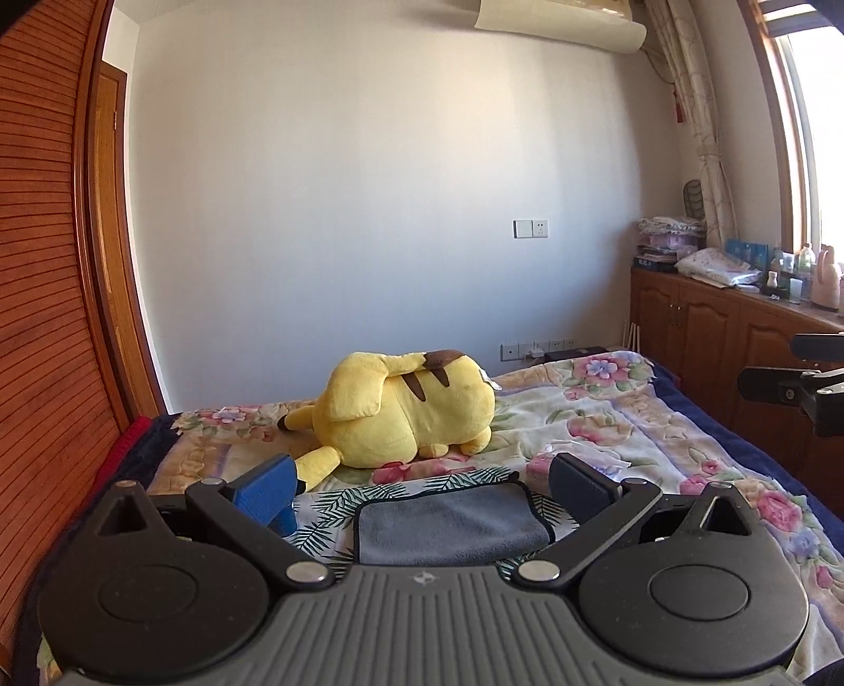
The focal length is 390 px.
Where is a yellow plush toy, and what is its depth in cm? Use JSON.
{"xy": [401, 411], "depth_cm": 75.9}
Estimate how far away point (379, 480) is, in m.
0.715
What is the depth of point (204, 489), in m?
0.088
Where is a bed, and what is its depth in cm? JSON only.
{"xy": [659, 422], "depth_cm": 80.9}
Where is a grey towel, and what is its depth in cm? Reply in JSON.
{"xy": [448, 525], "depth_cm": 55.8}
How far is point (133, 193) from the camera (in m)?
1.315
